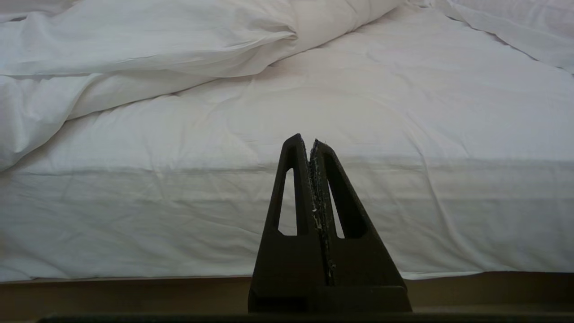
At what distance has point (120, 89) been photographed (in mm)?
424

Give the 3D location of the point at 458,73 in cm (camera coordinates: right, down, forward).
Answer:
(32.6, -17.0, 54.4)

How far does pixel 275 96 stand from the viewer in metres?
0.480

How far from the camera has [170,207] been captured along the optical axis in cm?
40.9

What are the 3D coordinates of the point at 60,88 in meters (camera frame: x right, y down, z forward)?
(-0.305, -0.100, 0.386)

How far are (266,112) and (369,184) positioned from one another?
184mm

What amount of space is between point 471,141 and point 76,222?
0.582 m

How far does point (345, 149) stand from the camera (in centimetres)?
38.2

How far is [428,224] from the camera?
1.380 ft

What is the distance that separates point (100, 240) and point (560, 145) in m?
0.685

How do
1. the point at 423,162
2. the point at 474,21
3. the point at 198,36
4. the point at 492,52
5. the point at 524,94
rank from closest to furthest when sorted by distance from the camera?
the point at 423,162 < the point at 198,36 < the point at 524,94 < the point at 492,52 < the point at 474,21

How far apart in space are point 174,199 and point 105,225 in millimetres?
125

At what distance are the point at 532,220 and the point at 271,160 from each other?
404mm

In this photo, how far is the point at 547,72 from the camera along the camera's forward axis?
21.00 inches

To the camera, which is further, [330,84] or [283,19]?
[330,84]

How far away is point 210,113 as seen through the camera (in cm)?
44.3

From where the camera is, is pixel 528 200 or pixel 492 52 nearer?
pixel 528 200

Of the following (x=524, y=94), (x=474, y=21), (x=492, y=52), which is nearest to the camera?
(x=524, y=94)

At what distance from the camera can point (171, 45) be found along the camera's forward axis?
42.0cm

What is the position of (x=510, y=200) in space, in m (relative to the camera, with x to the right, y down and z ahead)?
(0.321, 0.055, 0.411)

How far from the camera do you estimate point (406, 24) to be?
0.851 m

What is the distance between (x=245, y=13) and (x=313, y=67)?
0.194 m

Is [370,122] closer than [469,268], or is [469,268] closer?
[370,122]
